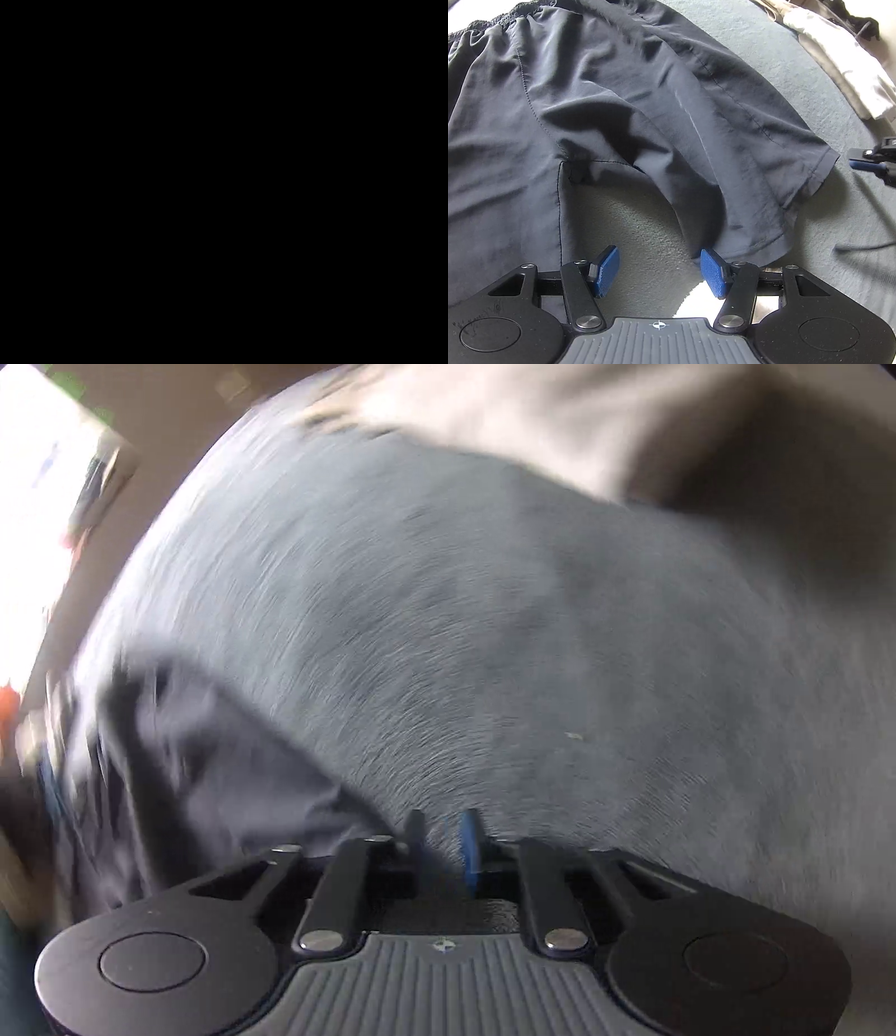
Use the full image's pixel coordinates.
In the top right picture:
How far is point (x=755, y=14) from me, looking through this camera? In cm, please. Approx. 40.1 centimetres.
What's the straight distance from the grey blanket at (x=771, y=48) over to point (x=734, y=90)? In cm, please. Approx. 17.9 centimetres.
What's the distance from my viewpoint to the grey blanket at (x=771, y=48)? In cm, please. Approx. 34.9 centimetres.
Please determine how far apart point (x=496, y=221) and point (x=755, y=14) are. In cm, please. Approx. 56.4 centimetres.
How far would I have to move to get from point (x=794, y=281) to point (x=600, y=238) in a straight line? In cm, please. Approx. 16.1 centimetres.
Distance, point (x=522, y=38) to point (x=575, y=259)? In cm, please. Approx. 27.6 centimetres.
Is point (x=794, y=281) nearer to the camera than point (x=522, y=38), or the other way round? Point (x=794, y=281).
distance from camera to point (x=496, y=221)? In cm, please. Approx. 17.5 centimetres.
